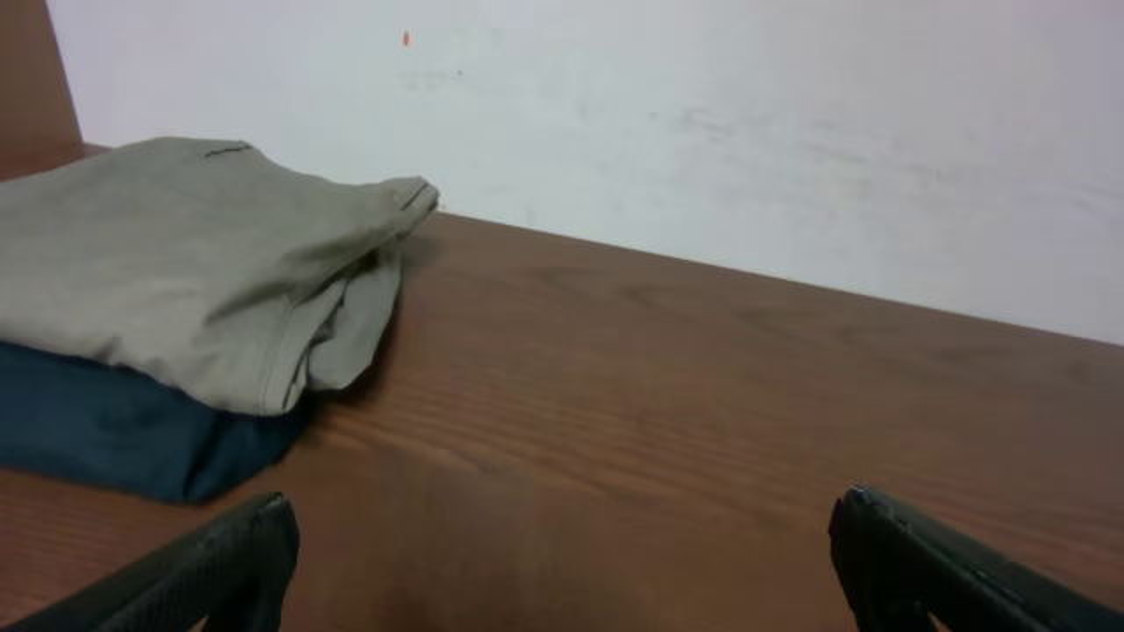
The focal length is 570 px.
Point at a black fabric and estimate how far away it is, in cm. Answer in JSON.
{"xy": [102, 429], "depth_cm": 26.4}
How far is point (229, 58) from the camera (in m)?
0.552
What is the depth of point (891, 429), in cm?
41.9
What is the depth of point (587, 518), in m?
0.305
